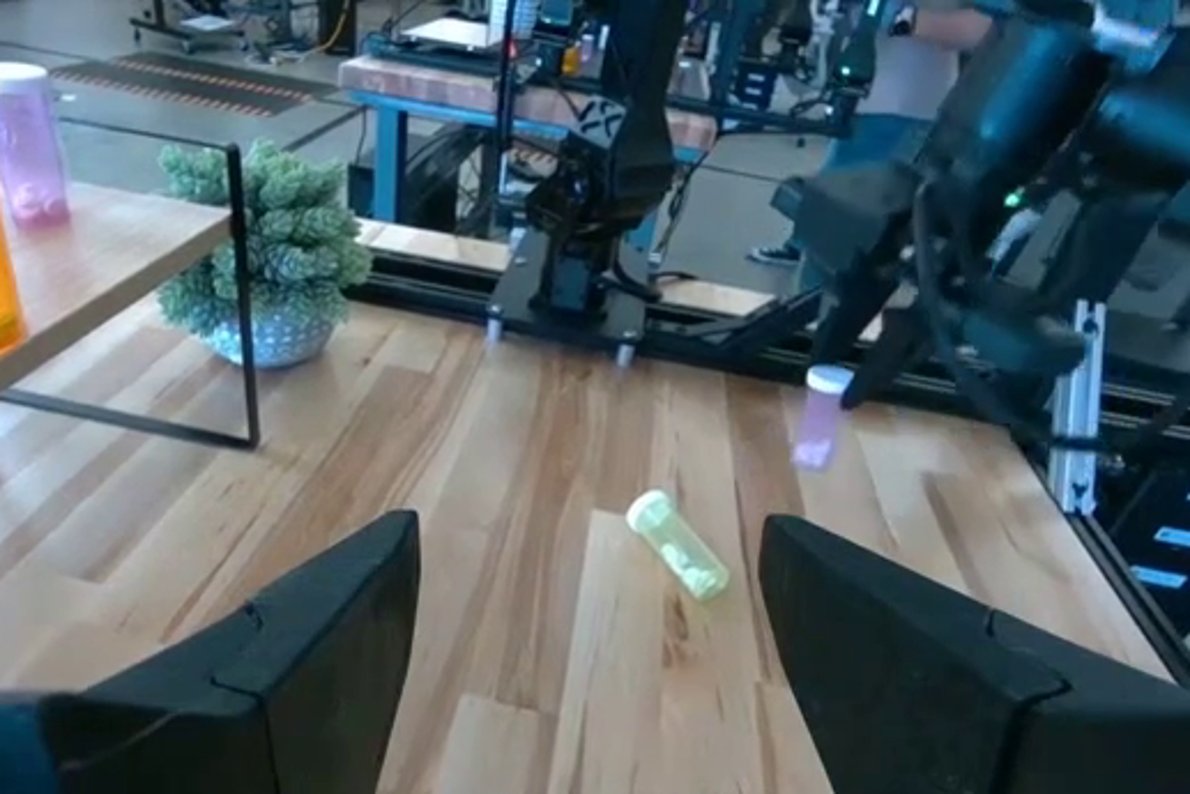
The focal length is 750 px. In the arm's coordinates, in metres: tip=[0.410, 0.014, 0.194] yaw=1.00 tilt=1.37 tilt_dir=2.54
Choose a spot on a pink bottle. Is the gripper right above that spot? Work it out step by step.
Pink bottle: at (12, 84)
Where the gripper would land: below the image
Gap right in the image ≈ -0.225 m
Gap up in the image ≈ 0.243 m
Image right, in the arm's axes = (cos(yaw), sin(yaw)) = (cos(1.00), sin(1.00)) = (0.540, 0.841)
Image up, in the arm's axes = (-sin(yaw), cos(yaw)) = (-0.841, 0.540)
Move = gap right · image right + gap up · image up = -0.225 · (0.540, 0.841) + 0.243 · (-0.841, 0.540) = (-0.326, -0.058) m
Target = tip + move = (0.410, 0.014) + (-0.326, -0.058) = (0.084, -0.044) m
Length of the move = √((-0.326)² + (-0.058)²) = 0.331 m
Lined up (within 0.02 m)? 0.331 ≥ 0.02, so no
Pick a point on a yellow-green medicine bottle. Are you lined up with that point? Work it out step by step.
Yellow-green medicine bottle: at (657, 521)
Where the gripper would land: below the image
Gap right in the image ≈ 0.081 m
Gap up in the image ≈ 0.244 m
Image right, in the arm's axes = (cos(yaw), sin(yaw)) = (cos(1.00), sin(1.00)) = (0.540, 0.841)
Image up, in the arm's axes = (-sin(yaw), cos(yaw)) = (-0.841, 0.540)
Move = gap right · image right + gap up · image up = 0.081 · (0.540, 0.841) + 0.244 · (-0.841, 0.540) = (-0.161, 0.200) m
Target = tip + move = (0.410, 0.014) + (-0.161, 0.200) = (0.249, 0.214) m
Length of the move = √((-0.161)² + 0.200²) = 0.257 m
Lined up (within 0.02 m)? 0.257 ≥ 0.02, so no
